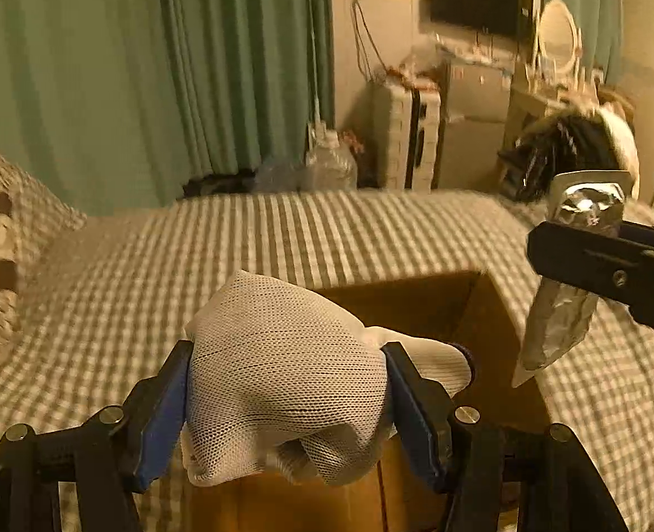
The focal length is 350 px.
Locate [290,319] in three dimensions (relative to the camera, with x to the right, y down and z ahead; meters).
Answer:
(-0.012, 0.017, 0.109)

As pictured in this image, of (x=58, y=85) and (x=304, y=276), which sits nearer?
(x=304, y=276)

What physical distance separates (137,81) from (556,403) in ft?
5.535

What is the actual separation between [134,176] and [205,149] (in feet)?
2.801

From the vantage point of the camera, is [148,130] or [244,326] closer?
[244,326]

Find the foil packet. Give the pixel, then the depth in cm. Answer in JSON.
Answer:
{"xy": [565, 301], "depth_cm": 11.2}

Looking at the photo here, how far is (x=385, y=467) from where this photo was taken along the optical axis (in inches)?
9.74

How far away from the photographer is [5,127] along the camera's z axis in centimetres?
49.4

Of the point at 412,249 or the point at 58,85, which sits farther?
the point at 58,85

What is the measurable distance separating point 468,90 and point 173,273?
5.562 ft

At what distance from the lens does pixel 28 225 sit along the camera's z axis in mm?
342

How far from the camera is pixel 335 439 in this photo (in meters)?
0.094

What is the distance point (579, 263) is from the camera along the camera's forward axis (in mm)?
90

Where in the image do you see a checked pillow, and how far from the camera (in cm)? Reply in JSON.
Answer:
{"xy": [15, 206], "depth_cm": 30.7}

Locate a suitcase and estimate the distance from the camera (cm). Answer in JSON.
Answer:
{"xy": [406, 138], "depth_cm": 160.9}

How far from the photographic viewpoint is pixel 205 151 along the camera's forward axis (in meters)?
1.992

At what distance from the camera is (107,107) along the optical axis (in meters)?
0.966

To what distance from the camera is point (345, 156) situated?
1.492 metres

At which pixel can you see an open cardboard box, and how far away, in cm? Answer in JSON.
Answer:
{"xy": [419, 306], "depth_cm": 27.4}

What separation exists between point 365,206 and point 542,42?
213.9 cm

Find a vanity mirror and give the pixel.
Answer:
(557, 36)

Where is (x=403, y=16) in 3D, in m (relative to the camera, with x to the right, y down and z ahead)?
(0.478, -1.399, 1.556)
